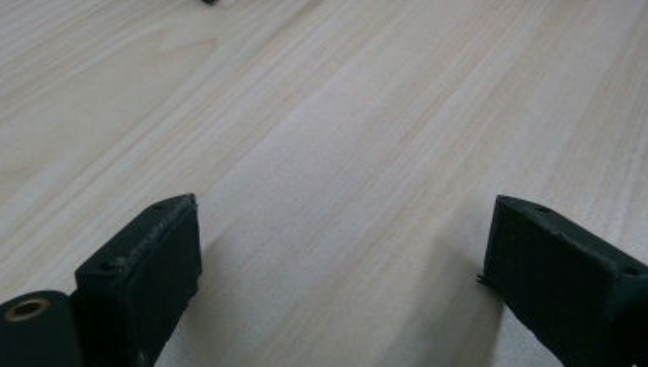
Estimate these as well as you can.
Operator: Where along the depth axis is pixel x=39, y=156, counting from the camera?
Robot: Approximately 12.2 centimetres
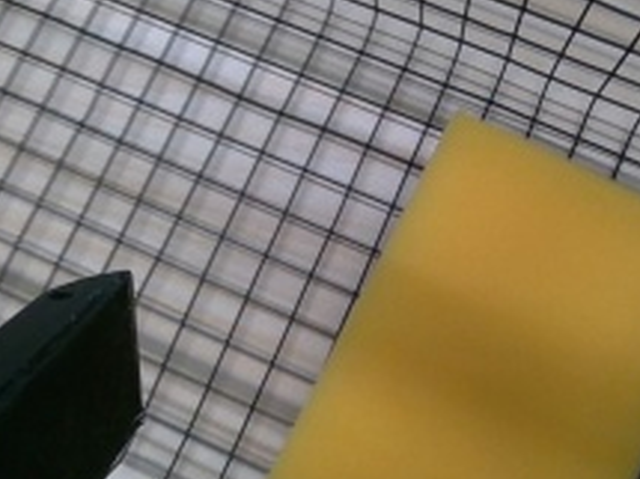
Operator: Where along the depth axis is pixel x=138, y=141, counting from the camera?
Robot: Approximately 19.7 centimetres
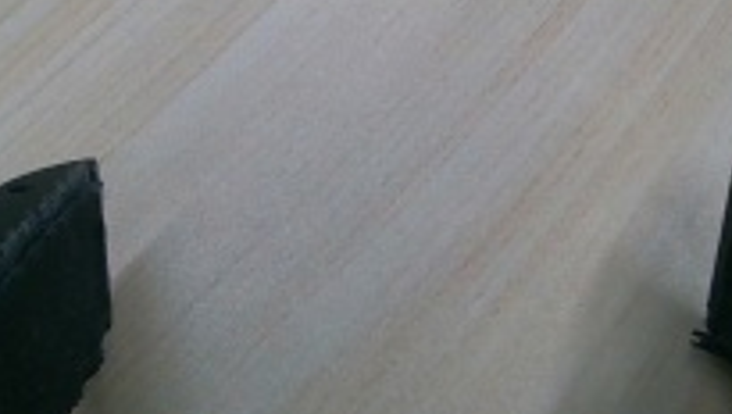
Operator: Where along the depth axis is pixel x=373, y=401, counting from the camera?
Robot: Approximately 10.4 centimetres
